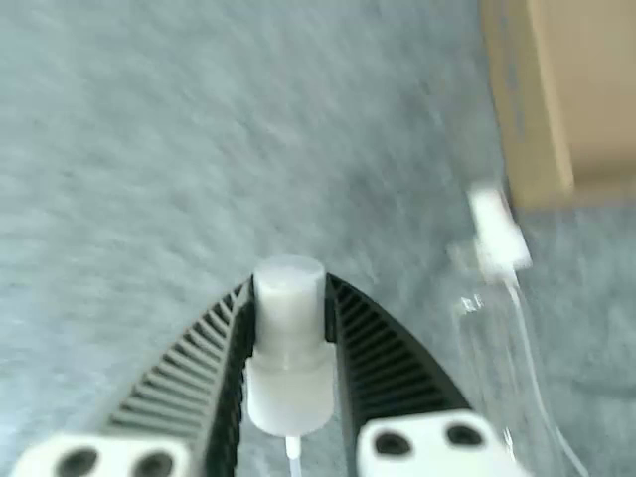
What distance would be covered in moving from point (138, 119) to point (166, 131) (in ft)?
0.062

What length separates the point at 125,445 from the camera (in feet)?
0.242

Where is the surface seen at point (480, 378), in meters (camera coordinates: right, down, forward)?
(0.086, 0.071, 0.236)

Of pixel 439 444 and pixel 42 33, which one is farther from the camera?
pixel 42 33

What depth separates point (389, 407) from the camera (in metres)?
0.086

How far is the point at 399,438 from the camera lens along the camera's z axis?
77 mm

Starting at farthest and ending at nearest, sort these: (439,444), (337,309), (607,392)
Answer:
(607,392)
(337,309)
(439,444)

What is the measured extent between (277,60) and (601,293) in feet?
0.717

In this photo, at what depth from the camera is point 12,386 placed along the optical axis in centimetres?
25.2

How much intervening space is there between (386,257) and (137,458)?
0.621 feet

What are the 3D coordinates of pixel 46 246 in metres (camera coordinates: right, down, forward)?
(-0.156, 0.003, 0.259)

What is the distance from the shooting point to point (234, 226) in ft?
0.830

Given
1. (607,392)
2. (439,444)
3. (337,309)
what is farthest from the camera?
(607,392)

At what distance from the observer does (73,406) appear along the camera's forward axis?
0.812ft

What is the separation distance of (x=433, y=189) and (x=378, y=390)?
7.03 inches

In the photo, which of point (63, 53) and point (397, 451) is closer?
point (397, 451)

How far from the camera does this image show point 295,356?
0.419 ft

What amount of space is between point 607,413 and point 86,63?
350mm

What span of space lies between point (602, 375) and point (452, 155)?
0.136 meters

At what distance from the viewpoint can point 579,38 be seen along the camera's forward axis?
261 millimetres

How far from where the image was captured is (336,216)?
25.1 centimetres

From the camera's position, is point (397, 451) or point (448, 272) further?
point (448, 272)

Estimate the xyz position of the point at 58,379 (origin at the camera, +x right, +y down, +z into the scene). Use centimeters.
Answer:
(-14.4, 7.6, 25.0)
